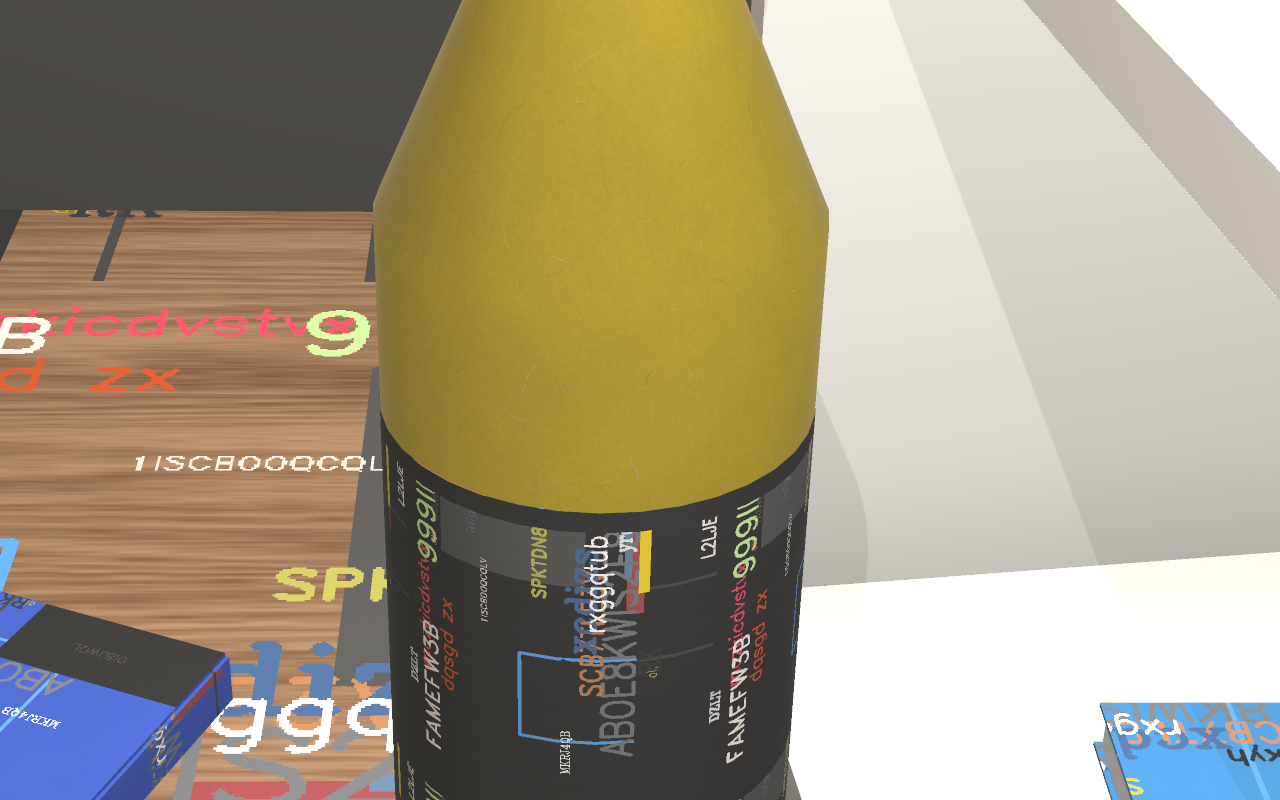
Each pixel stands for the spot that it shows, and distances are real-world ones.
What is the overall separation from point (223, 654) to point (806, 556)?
149 mm

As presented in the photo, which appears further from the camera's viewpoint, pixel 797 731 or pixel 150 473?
pixel 150 473

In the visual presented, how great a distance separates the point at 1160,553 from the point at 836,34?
17.9 cm

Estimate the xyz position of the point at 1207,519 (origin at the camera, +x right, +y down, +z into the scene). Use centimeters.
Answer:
(14.9, 3.1, 58.6)

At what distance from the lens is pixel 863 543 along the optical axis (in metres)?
0.572

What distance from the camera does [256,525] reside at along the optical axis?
61.7 centimetres

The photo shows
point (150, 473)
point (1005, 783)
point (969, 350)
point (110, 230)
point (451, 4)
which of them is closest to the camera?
point (1005, 783)

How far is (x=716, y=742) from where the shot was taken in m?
0.390

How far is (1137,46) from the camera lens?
0.921 ft

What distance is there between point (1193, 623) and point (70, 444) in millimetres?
321

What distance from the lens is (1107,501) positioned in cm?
57.8

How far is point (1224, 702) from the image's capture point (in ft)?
1.770

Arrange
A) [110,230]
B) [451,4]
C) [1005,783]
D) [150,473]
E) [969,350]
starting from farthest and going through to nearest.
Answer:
[451,4] > [110,230] > [150,473] > [969,350] > [1005,783]

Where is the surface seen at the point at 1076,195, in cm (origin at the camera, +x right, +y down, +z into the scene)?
(10.4, -4.9, 52.9)

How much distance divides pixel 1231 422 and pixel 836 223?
0.411 feet

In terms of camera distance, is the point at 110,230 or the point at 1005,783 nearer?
the point at 1005,783

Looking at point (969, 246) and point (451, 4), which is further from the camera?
point (451, 4)

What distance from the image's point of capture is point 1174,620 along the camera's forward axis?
56.8 centimetres

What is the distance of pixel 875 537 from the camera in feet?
1.875

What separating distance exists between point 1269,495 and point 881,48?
0.571ft

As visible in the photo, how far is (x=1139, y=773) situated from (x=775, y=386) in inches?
7.25

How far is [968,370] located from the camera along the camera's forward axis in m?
0.550

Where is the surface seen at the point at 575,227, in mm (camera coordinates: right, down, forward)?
(-10, -26, 337)
